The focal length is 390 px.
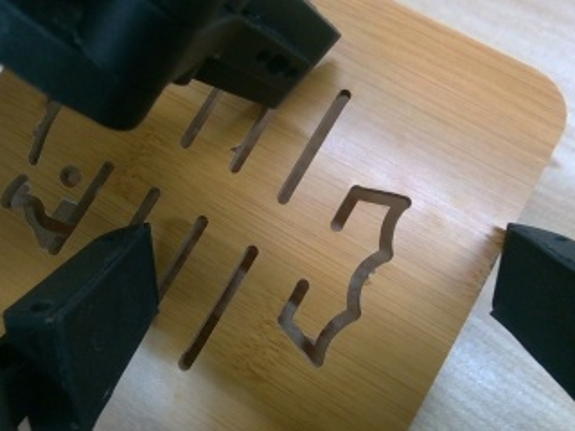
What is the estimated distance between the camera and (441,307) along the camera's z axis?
83 millimetres

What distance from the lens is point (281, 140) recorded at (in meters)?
0.096

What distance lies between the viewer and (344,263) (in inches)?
3.48

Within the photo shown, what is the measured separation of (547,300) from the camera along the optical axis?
7.1cm

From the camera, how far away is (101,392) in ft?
0.211

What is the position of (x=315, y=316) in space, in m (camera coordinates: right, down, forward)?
(0.006, 0.022, 0.087)

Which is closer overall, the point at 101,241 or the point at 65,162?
the point at 101,241

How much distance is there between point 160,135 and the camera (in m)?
0.100

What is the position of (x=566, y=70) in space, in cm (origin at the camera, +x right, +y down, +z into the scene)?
(10.6, -5.5, 14.6)

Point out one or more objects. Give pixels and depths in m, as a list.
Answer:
- board [451, 135]: 0.090 m

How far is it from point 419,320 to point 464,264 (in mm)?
16

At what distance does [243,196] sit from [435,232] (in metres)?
0.045

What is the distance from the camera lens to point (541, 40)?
14.9cm

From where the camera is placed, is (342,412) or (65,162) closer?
(342,412)

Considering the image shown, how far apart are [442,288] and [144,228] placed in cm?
6.5

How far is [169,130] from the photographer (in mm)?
100
